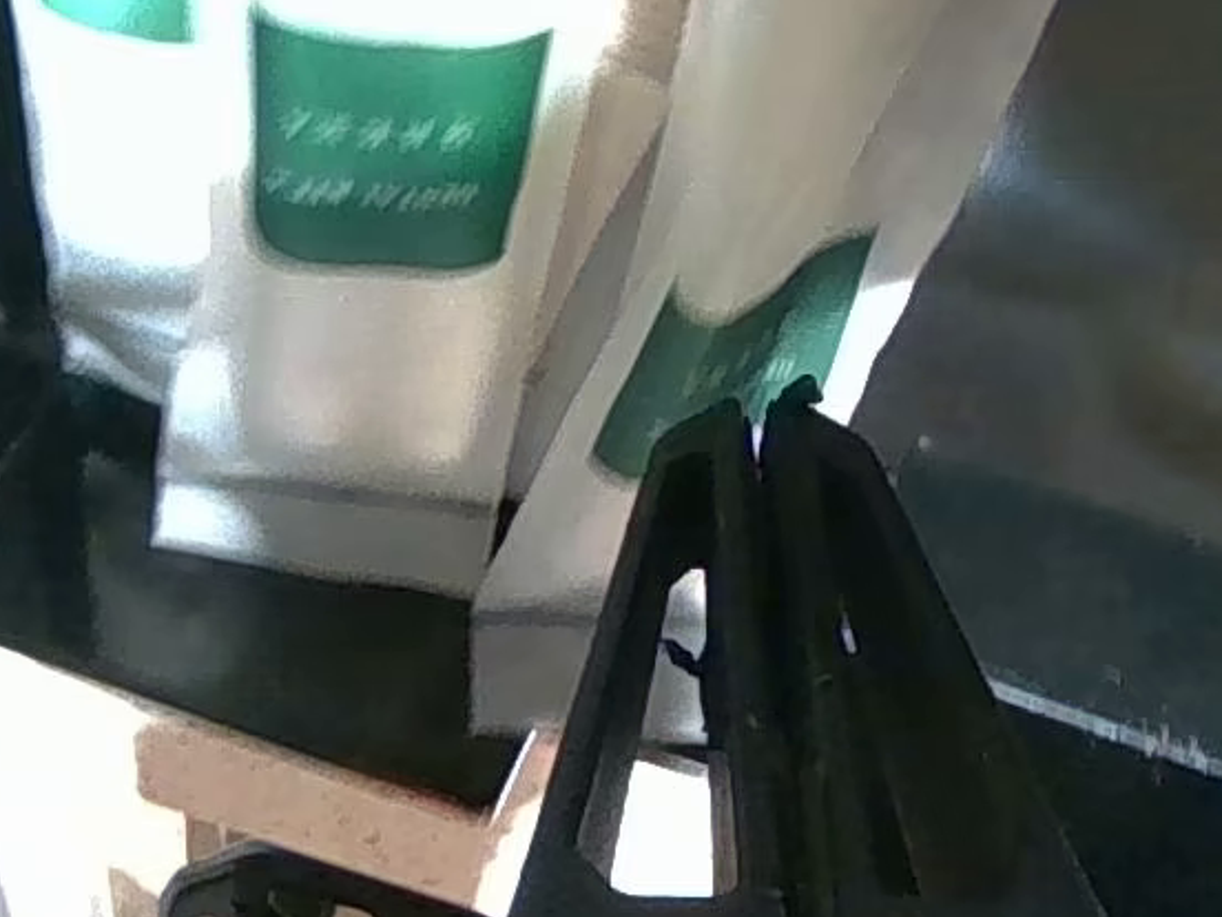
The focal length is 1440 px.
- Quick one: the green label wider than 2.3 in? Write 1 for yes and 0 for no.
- 0
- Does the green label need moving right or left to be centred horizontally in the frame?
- right
